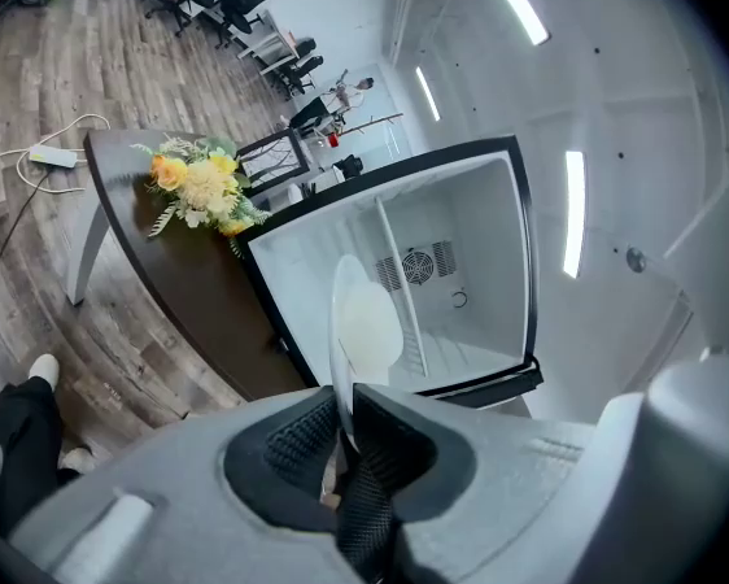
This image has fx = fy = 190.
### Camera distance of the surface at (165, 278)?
Somewhere near 17.7 centimeters.

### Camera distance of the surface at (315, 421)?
Somewhere near 8.4 centimeters.

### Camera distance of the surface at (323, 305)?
Somewhere near 50.4 centimeters.

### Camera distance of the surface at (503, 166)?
Somewhere near 22.8 centimeters.

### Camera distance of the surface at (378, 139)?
Somewhere near 341.7 centimeters.

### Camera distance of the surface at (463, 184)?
Somewhere near 35.2 centimeters.

